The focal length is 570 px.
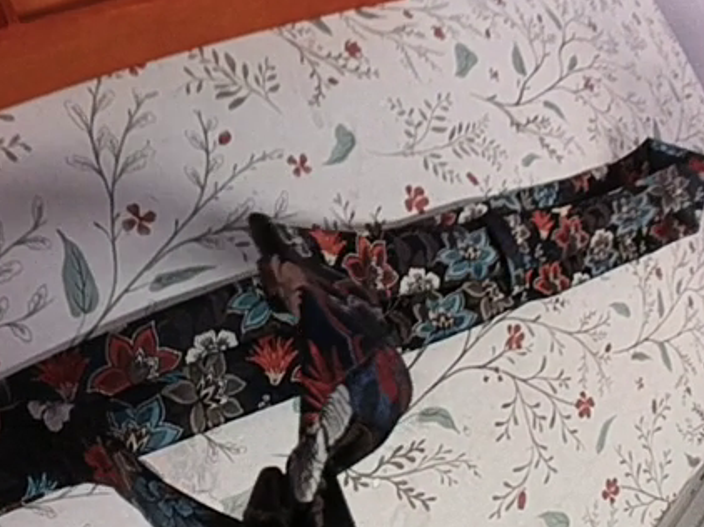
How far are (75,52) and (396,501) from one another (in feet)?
0.78

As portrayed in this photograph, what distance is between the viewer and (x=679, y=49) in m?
0.60

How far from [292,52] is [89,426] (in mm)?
209

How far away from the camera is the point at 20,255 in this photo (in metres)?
0.19

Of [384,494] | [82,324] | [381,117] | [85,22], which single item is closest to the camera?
[85,22]

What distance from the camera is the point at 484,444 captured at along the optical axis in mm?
283

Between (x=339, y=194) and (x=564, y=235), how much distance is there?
15.5 cm

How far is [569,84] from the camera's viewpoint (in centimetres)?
42.0

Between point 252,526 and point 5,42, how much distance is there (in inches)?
6.93

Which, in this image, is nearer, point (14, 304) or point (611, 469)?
point (14, 304)

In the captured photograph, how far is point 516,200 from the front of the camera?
1.100ft

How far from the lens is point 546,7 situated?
442 mm

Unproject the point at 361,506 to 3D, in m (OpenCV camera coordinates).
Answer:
(0.006, 0.109, 0.240)

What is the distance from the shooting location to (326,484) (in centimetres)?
8.9

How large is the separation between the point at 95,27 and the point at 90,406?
0.14 meters

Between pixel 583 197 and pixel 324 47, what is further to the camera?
pixel 583 197

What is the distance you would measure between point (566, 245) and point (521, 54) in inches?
6.12

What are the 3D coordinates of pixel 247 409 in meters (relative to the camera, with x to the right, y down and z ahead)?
(-0.041, 0.059, 0.222)

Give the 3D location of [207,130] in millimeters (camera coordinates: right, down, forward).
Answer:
(-66, -60, 248)

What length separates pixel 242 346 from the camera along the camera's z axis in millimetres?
224

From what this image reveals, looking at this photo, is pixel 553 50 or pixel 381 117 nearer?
pixel 381 117

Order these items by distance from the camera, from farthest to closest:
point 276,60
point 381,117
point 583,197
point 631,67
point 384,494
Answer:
1. point 631,67
2. point 583,197
3. point 381,117
4. point 276,60
5. point 384,494

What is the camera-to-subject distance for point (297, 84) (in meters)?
0.28
